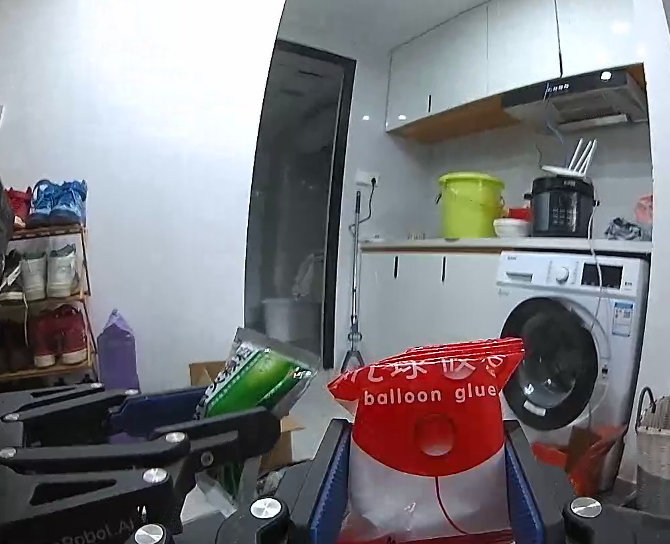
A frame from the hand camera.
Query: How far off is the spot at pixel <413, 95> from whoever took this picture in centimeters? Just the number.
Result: 241.9
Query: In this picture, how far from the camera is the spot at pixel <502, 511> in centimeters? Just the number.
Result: 8.4
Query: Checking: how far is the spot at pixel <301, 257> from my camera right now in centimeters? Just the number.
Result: 252.3
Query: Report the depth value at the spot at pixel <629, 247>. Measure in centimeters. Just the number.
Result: 108.4
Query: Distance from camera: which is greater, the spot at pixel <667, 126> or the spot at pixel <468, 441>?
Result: spot at pixel <667, 126>
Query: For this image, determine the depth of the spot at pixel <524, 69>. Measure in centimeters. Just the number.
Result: 165.1
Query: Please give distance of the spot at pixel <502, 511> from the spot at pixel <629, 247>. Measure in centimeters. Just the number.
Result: 136.4
